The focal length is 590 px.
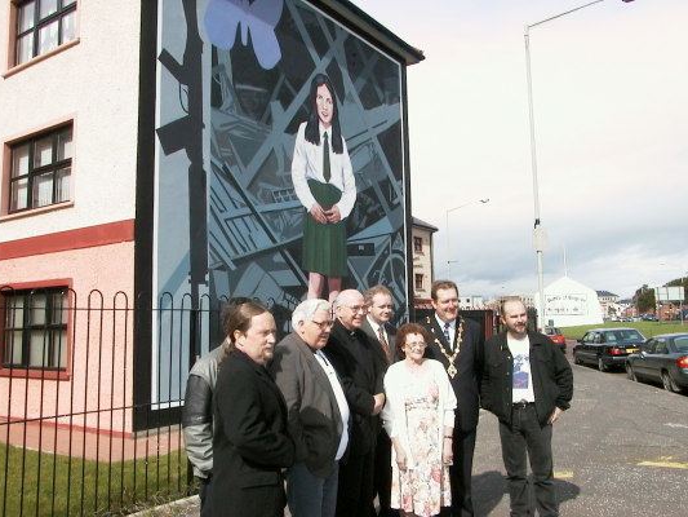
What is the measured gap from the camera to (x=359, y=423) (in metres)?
4.18

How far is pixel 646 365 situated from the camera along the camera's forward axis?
1671 cm

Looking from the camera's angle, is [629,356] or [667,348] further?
[629,356]

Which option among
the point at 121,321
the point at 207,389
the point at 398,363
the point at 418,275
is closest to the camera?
the point at 207,389

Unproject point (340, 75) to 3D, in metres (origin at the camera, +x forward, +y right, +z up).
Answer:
(15.00, -0.10, 4.61)

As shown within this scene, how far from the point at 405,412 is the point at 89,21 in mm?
9978

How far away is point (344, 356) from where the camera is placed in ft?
14.2

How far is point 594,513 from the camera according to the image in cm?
536

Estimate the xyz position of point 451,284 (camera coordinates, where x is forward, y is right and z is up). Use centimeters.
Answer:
(508, 92, -23)

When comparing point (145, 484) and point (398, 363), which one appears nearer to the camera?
point (398, 363)

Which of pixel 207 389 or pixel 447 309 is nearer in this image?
pixel 207 389

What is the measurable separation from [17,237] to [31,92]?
2.90 m

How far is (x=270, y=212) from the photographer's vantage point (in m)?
12.4

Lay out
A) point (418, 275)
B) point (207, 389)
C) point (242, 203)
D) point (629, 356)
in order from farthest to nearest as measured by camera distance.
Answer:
point (418, 275), point (629, 356), point (242, 203), point (207, 389)

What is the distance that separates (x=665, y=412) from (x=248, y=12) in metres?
11.7

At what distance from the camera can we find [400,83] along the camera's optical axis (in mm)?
17618

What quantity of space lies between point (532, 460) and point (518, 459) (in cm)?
12

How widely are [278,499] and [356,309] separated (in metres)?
1.73

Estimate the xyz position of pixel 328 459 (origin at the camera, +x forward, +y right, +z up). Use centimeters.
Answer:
(351, -9, -119)

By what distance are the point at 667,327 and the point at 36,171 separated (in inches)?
2301

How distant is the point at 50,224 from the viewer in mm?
11133

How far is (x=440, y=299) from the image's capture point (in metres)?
5.06

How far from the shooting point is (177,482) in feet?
19.9
